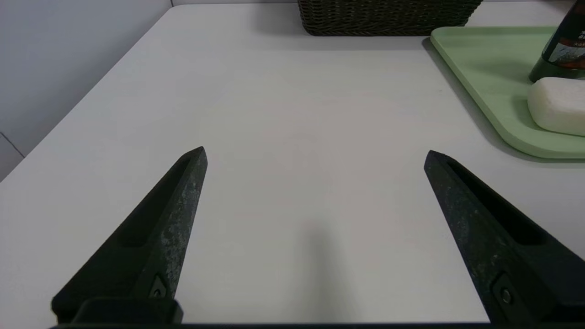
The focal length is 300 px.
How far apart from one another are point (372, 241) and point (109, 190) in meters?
0.202

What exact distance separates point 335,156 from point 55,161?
0.243m

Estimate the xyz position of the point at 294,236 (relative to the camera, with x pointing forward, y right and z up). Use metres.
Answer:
(0.196, 0.002, -0.047)

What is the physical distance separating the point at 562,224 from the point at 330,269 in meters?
0.164

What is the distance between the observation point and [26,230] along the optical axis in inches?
8.02

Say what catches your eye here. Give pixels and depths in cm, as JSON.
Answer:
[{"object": "green tray", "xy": [480, 64], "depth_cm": 35.9}, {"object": "white soap bar", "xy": [555, 106], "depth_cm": 25.3}, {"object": "dark brown basket", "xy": [388, 18], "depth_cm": 40.7}]

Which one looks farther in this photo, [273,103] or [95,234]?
[273,103]

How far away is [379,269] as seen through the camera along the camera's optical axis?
7.03 inches

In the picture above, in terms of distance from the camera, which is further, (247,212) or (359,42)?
(359,42)

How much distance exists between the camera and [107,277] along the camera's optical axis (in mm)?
65

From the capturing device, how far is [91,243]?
19.5 cm

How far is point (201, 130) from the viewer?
28.1cm

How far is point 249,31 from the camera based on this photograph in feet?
1.496

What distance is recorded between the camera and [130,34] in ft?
1.478

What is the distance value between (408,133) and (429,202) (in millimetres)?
81

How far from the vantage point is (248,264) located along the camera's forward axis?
18.3cm

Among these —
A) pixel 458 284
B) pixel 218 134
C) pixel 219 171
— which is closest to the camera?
pixel 458 284

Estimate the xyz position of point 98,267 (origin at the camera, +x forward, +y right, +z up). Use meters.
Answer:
(0.067, -0.044, -0.023)
